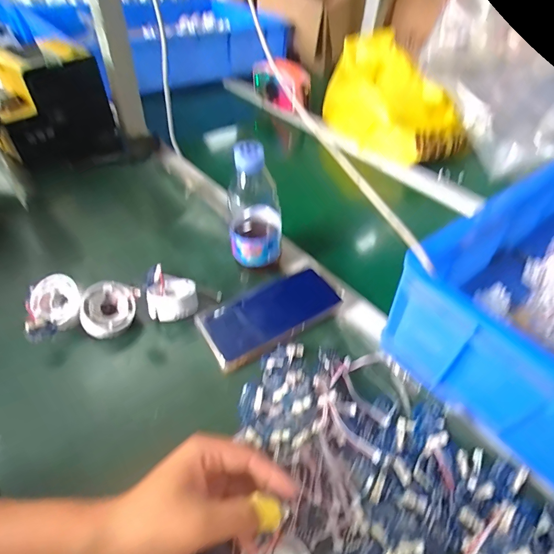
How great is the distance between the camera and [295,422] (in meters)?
0.34

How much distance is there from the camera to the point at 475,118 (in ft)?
2.13

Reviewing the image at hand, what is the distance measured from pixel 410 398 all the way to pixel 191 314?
0.25 m

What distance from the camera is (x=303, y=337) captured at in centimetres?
41.7

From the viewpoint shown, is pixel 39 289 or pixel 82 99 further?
pixel 82 99

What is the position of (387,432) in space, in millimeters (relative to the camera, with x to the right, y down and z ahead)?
(103, 145, 342)

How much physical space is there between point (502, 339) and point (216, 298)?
0.30m

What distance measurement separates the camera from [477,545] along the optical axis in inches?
11.09

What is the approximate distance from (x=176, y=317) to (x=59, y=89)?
478 mm

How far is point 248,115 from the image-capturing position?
1.19 m

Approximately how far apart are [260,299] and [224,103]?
2.766 feet

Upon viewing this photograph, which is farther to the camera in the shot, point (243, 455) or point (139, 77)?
point (139, 77)

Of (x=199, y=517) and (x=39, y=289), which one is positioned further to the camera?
(x=39, y=289)

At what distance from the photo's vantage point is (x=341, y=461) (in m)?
0.33

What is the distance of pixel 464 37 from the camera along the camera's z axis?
63.1cm

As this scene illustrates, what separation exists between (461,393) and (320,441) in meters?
0.14

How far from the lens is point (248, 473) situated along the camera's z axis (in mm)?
257

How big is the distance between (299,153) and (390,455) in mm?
822

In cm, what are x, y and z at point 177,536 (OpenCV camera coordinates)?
(-6.0, 15.6, 22.2)

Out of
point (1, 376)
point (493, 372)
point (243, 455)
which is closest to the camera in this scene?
point (243, 455)

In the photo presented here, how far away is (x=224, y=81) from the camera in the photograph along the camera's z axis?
1.06m

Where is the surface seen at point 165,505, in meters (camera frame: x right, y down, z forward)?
(-0.069, 0.142, 0.229)

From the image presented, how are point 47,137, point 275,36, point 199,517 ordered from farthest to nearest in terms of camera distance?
point 275,36, point 47,137, point 199,517
